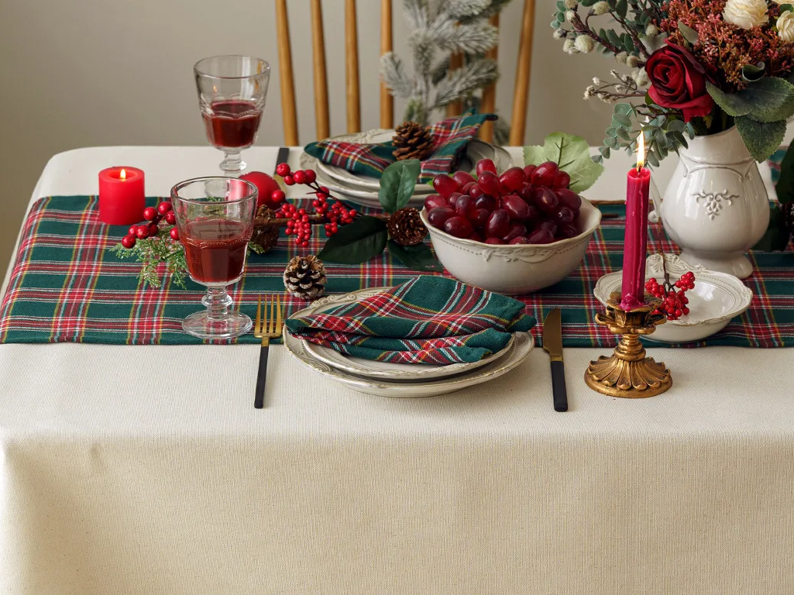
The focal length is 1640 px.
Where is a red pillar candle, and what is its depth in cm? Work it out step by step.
Location: (635, 234)
Edge pixels: (631, 308), (641, 133)
Apparent size = sqrt((641 - 631)**2 + (308 - 133)**2) = 175 px
Actual size ~ 17.0 cm
Distance from the camera = focal length * actual size / apparent size = 1640 * 17.0 / 175 = 159.3 cm
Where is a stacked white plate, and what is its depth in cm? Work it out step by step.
Location: (401, 371)
Edge pixels: (288, 349), (519, 364)
Apparent size = sqrt((519 - 288)**2 + (364 - 349)**2) = 231 px
Actual size ~ 23.5 cm
Distance from the camera = focal length * actual size / apparent size = 1640 * 23.5 / 231 = 166.8 cm
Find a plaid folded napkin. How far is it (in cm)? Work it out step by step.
Location: (418, 324)
Edge pixels: (290, 329), (531, 318)
Apparent size = sqrt((531 - 290)**2 + (329 - 318)**2) = 241 px
Actual size ~ 25.4 cm
Distance from the camera = focal length * actual size / apparent size = 1640 * 25.4 / 241 = 172.8 cm
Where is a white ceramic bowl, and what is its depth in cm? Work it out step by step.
Location: (513, 259)
Edge pixels: (442, 264), (584, 251)
Apparent size = sqrt((584 - 442)**2 + (264 - 251)**2) = 143 px
Actual size ~ 16.0 cm
Distance from the camera = focal length * actual size / apparent size = 1640 * 16.0 / 143 = 183.5 cm
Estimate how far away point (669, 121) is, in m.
1.855
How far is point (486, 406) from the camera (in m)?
1.673
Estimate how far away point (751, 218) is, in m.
1.915
